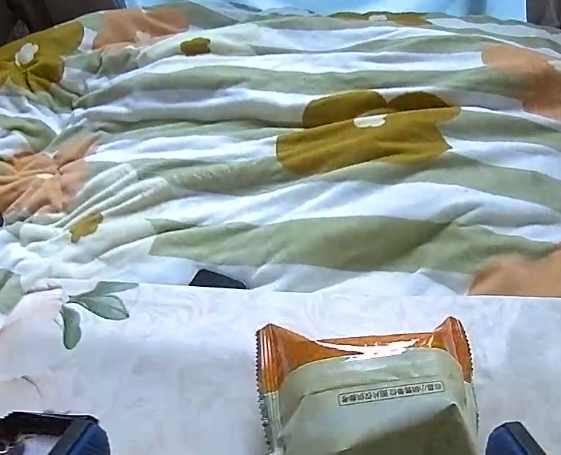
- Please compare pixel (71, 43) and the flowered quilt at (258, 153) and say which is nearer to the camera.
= flowered quilt at (258, 153)
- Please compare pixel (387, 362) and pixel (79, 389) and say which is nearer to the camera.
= pixel (387, 362)
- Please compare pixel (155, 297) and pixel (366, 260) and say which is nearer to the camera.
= pixel (155, 297)
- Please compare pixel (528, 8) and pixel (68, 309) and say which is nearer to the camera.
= pixel (68, 309)
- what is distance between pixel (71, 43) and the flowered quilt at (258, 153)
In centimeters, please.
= 66.7
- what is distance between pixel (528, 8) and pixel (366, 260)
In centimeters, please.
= 105.6
